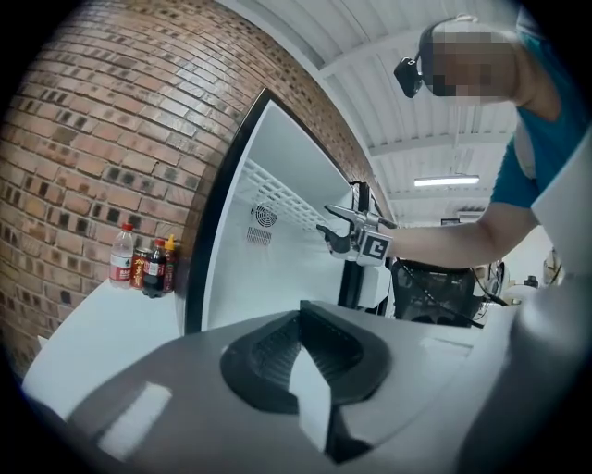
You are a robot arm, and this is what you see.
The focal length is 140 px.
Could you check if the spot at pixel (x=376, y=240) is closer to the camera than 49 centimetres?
yes
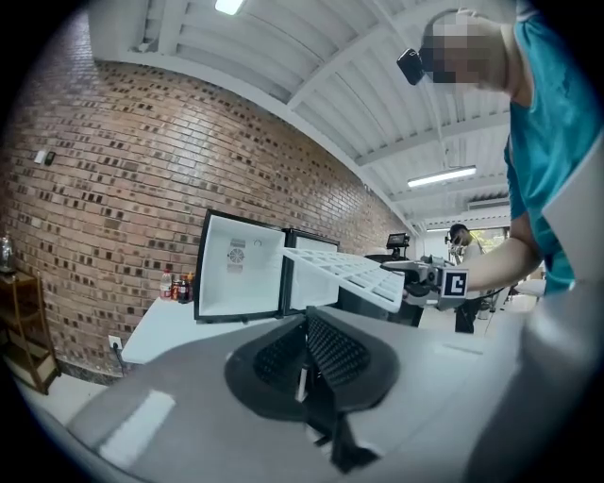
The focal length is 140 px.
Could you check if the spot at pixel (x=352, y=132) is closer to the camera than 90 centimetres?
no
